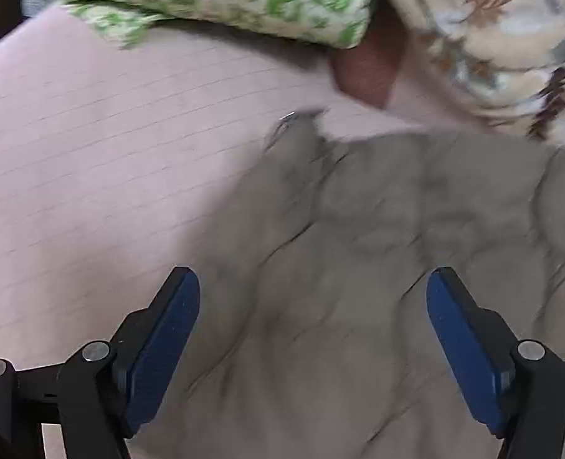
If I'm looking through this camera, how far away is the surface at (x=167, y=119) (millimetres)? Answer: 421 millimeters
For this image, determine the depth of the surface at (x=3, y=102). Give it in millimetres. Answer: 389 millimeters
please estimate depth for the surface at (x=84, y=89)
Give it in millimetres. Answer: 423 millimeters
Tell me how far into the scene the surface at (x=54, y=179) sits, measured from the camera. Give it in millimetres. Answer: 348 millimeters
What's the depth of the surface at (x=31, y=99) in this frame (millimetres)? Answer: 401 millimeters
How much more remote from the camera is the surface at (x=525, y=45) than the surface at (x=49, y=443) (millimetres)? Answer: 193 millimeters
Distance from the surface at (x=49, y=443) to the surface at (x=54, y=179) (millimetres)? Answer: 256 millimeters
